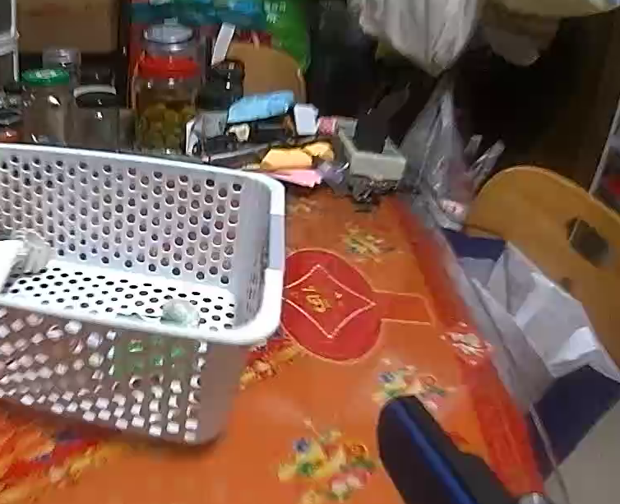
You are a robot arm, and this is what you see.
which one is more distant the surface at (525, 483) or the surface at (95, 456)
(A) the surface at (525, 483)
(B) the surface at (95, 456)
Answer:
(A)
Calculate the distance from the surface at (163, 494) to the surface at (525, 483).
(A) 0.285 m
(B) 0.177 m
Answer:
(A)
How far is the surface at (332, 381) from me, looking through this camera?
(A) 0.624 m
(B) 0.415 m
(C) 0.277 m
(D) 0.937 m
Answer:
(B)
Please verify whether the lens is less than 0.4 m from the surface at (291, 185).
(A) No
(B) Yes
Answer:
(A)
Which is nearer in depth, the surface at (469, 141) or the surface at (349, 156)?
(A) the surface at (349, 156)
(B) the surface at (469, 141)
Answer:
(A)
